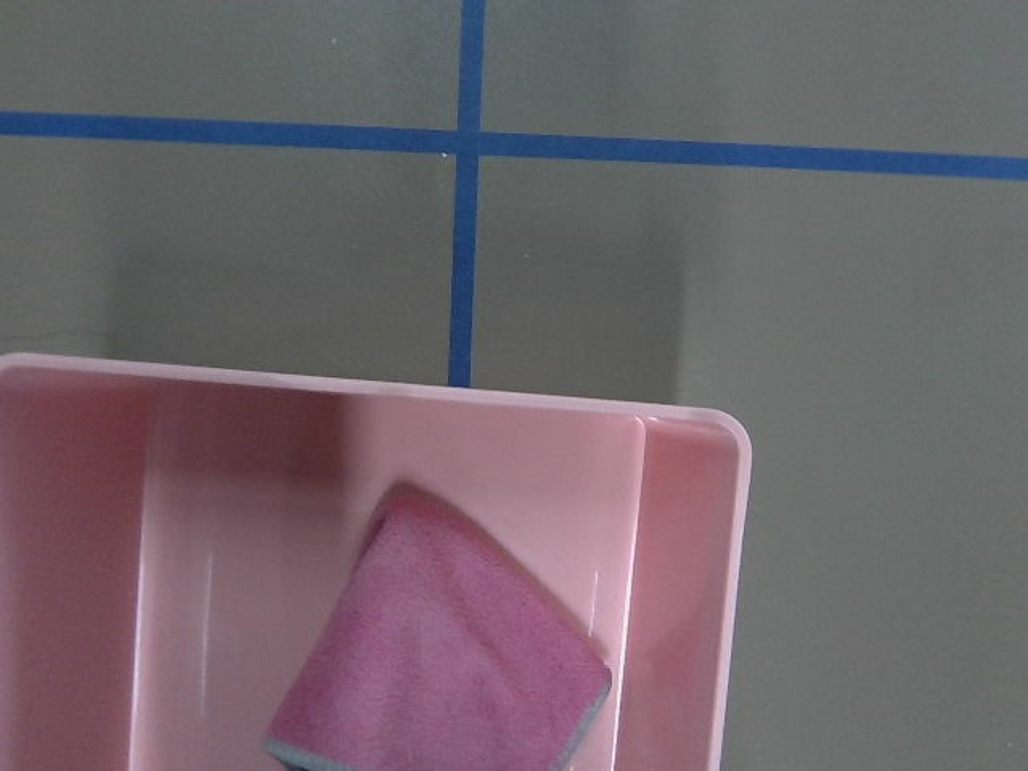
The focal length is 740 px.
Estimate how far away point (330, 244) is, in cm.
32.9
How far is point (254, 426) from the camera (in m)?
0.330
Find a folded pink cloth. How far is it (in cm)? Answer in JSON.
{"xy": [434, 659], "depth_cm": 31.5}
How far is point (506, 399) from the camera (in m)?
0.237
